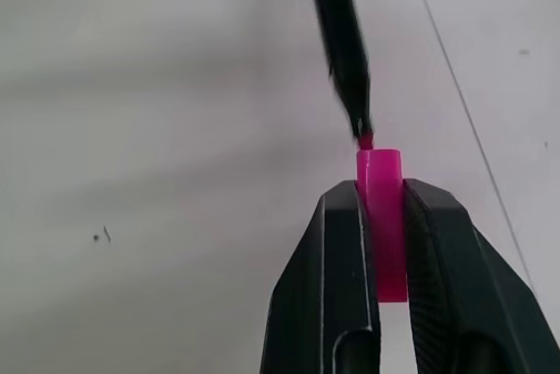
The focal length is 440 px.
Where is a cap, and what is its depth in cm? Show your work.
Pixel: (380, 178)
Endpoints: (378, 148), (383, 301)
Span in the image = sqrt((383 - 378)^2 + (301 - 148)^2) = 153 px
Actual span: about 3.3 cm
Distance = focal length * actual span / span in the image = 440 * 3.3 / 153 = 9.5 cm
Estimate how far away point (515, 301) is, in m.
0.06
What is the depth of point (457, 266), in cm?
6.6
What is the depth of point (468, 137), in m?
0.27
